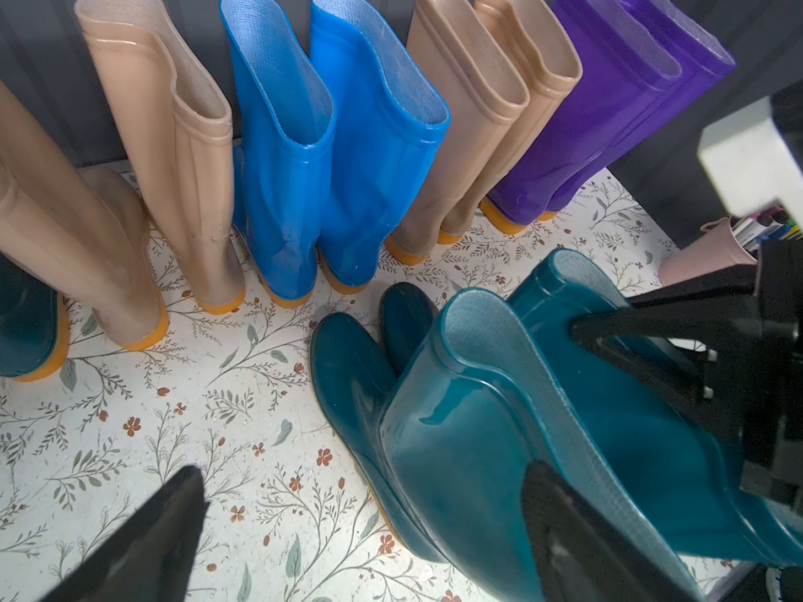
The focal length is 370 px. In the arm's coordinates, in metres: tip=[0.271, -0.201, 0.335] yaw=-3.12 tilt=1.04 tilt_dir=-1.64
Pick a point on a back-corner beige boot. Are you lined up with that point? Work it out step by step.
Back-corner beige boot: at (171, 88)
Spot straight below the gripper: (312, 512)
Gap right in the image ≈ -0.111 m
Gap up in the image ≈ 0.205 m
Image right, in the arm's axes = (cos(yaw), sin(yaw)) = (cos(-3.12), sin(-3.12)) = (-1.000, -0.022)
Image up, in the arm's axes = (-sin(yaw), cos(yaw)) = (0.022, -1.000)
Move = gap right × image right + gap up × image up = -0.111 × (-1.000, -0.022) + 0.205 × (0.022, -1.000) = (0.116, -0.203) m
Target = tip + move = (0.271, -0.201) + (0.116, -0.203) = (0.387, -0.404) m
Length of the move = √(0.116² + (-0.203)²) = 0.234 m
Lined up (within 0.02 m)? 0.234 ≥ 0.02, so no
